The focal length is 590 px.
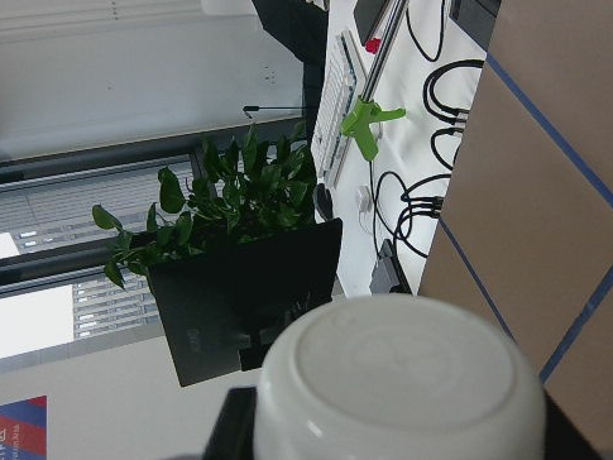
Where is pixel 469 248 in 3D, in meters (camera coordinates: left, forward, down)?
(-0.193, 0.690, 0.022)

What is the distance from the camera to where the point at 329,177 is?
1443mm

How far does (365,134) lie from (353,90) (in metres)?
0.208

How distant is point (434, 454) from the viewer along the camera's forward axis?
0.099 m

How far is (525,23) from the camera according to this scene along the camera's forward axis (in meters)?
0.498

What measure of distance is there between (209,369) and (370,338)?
3.783 ft

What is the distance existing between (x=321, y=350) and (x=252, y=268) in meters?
0.855

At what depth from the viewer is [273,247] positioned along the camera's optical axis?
3.100 feet

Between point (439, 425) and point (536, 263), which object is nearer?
point (439, 425)

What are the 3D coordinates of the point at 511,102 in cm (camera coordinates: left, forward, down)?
(-19.4, 54.3, -12.1)

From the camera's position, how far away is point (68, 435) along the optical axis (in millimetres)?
2393

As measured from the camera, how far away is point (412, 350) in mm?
121

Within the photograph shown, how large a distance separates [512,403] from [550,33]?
1.447 ft

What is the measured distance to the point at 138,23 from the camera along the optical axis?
3.417 meters

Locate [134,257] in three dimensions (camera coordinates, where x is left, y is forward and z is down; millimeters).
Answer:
(848, 2978, 133)

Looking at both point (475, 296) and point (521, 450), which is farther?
point (475, 296)

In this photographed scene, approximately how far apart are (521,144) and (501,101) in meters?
0.050

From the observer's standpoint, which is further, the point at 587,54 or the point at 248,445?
the point at 587,54

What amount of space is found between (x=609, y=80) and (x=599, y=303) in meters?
0.186

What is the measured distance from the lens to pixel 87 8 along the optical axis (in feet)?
10.779

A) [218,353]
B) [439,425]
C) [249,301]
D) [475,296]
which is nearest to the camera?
[439,425]

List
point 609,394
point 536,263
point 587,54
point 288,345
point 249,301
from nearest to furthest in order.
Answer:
point 288,345 → point 587,54 → point 609,394 → point 536,263 → point 249,301

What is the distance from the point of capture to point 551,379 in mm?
577
